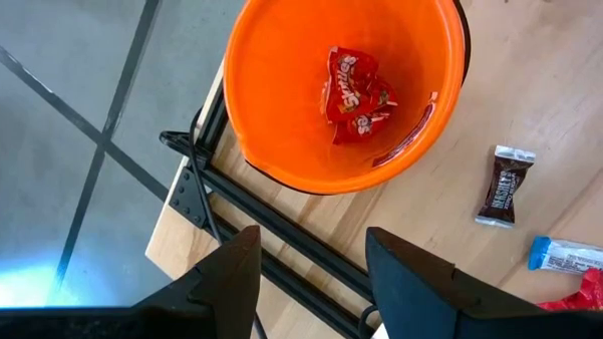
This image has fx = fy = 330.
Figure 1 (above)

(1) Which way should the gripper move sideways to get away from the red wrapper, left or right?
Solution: Left.
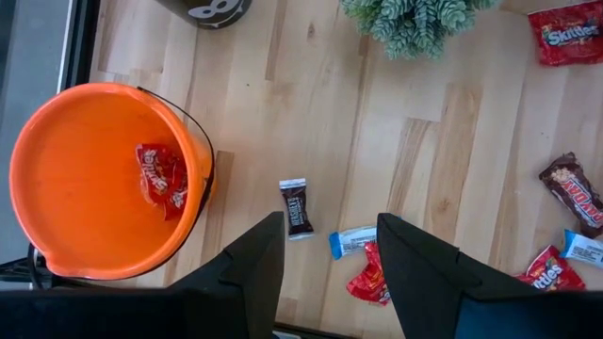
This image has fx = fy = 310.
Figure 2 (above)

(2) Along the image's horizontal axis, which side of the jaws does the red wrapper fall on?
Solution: Right.
